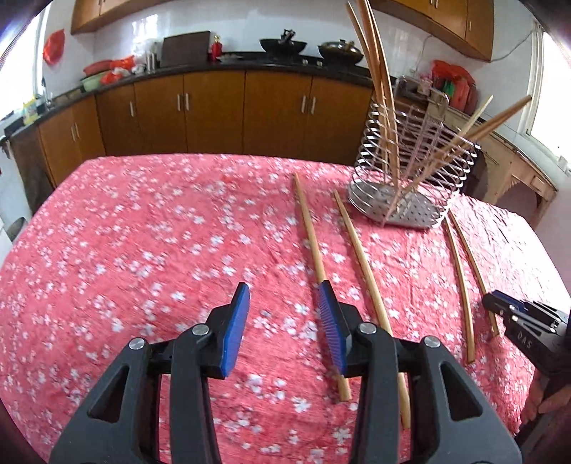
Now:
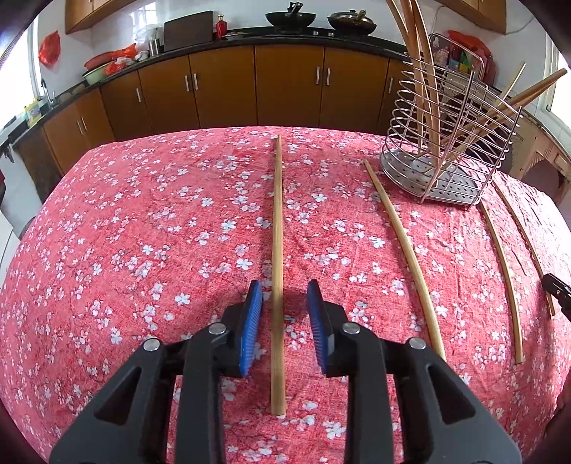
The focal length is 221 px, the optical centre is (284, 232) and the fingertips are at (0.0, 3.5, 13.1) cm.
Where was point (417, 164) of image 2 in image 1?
[381, 192]
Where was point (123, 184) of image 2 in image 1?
[123, 198]
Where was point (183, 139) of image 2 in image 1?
[178, 161]
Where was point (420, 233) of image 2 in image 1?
[378, 251]
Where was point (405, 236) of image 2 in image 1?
[363, 253]
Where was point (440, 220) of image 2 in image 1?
[397, 241]
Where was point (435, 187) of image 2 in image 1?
[396, 213]
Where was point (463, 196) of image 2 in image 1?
[423, 220]
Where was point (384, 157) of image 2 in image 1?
[350, 188]
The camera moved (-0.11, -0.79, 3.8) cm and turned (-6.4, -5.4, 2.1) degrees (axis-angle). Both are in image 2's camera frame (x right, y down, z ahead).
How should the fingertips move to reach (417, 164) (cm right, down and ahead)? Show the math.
Match in image 1: (381, 192)
Lens distortion: too large to triangulate
Depth ≈ 21.4 cm
Right of the camera ≈ 15.4 cm
Down from the camera ≈ -7.9 cm
Offset = (right, down, depth) - fingertips = (15.4, -7.9, 21.4) - (0.0, 3.5, 13.1) = (15.4, -11.4, 8.3) cm
Is that point where the fingertips would close? no
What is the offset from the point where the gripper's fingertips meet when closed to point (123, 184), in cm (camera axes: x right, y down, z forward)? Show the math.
Match in image 1: (123, 198)
Lens distortion: significant, but it mostly cancels in the depth
Without the rotation = (123, 198) rotated by (6.4, 5.4, -2.1) degrees = (148, 180)
Parallax in x = 148 - 123 = 25 px
Pixels from centre = 148 - 284 = -136 px
Depth = (focal length * move right - pixels from centre * move ahead) / parallax = (221 * (-0.11) - (-136) * 3.8) / 25 = (-24.31 - (-516.8)) / 25 = 492.49 / 25 = 19.7 cm
Right of the camera ≈ -18.3 cm
Down from the camera ≈ -5.4 cm
Offset = (right, down, depth) - fingertips = (-18.3, -5.4, 19.7) - (0.0, 3.5, 13.1) = (-18.3, -8.9, 6.6) cm
Is that point where the fingertips would close? no
